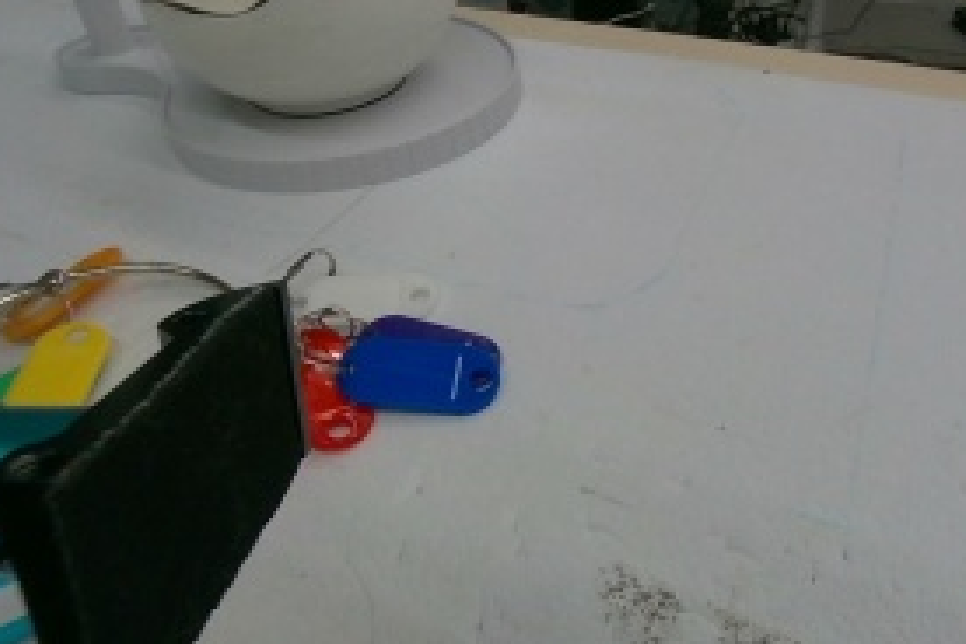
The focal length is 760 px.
How far would I have to move to get from the yellow tag at <64, 365> to the blue tag at <418, 365> in a straight line, in centimeters? Leave out the unit.
Answer: 10.9
What is the longest dimension of the blue tag at <418, 365>, in centimeters? Leave out the unit.
Answer: 4.4
If I'm looking through this camera, how far away is the blue tag at <418, 365>, in centimeters? Leave out the unit.
Answer: 21.9
